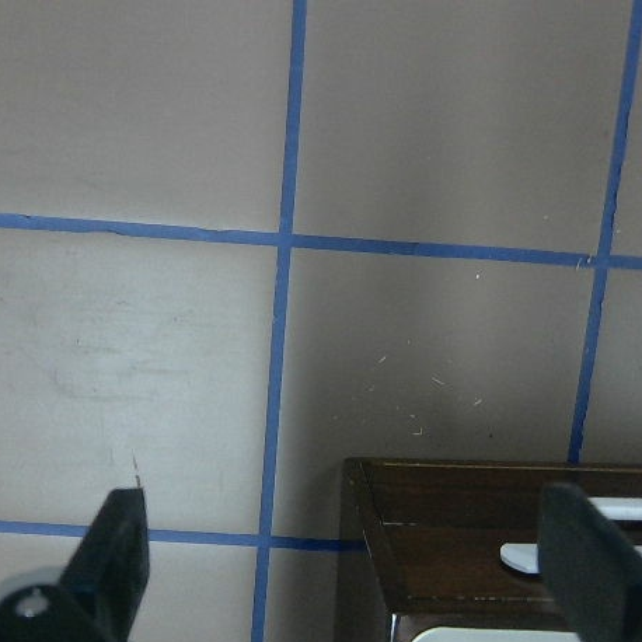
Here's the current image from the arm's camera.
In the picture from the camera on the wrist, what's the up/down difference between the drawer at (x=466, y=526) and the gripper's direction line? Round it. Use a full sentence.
The up/down move of the end effector in its own frame that lines it up with the drawer at (x=466, y=526) is 13 cm down.
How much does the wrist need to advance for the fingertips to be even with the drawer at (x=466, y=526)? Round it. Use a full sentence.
The fingertips would come level with the drawer at (x=466, y=526) after a forward move of 23 cm.
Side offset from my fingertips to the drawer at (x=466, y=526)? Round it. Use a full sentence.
The off-center distance of the drawer at (x=466, y=526) from the gripper centerline is 9 cm right.
